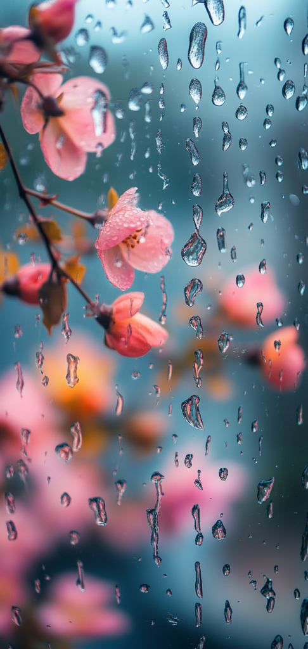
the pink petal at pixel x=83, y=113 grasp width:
1.5 cm
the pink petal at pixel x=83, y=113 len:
2.1 cm
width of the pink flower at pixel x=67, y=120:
3.0 cm
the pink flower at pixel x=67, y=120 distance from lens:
14.5 cm
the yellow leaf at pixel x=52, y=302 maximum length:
1.6 cm
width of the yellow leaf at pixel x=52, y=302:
0.8 cm
